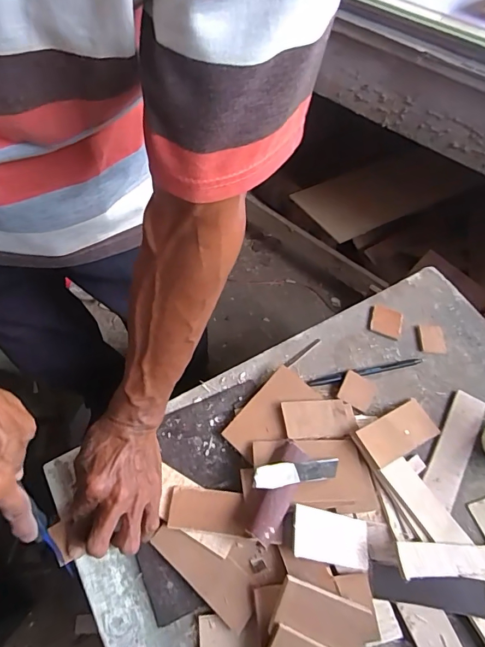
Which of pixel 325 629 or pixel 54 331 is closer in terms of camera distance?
pixel 325 629

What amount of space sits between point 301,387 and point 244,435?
3.44 inches

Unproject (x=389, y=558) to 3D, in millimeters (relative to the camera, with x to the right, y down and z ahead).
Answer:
(140, 225, 443)

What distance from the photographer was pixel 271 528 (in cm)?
41.1

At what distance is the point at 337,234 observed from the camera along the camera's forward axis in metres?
1.208

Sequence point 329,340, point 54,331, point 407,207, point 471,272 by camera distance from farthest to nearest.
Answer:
point 471,272 → point 407,207 → point 54,331 → point 329,340

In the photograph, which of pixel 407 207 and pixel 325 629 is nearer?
pixel 325 629

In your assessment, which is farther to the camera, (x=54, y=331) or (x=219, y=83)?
(x=54, y=331)

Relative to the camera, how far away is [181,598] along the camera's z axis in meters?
0.412

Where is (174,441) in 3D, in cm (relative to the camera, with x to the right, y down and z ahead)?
(-7.7, 12.9, 47.6)

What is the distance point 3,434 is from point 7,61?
0.248 metres

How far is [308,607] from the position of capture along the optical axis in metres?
0.394

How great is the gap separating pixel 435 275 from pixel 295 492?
14.76 inches

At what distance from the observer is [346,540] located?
1.438 feet

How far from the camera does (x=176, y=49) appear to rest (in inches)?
7.19

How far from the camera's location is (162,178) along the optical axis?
0.826 ft

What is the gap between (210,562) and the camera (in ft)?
1.374

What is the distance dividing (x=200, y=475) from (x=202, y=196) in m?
0.320

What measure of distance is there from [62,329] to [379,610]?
530mm

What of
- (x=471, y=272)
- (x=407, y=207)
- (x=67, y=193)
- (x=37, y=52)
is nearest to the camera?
(x=37, y=52)

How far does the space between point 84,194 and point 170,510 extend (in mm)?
319

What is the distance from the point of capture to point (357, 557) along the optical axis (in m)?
0.431

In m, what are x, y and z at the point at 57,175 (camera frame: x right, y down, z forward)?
(-0.157, -0.125, 0.340)
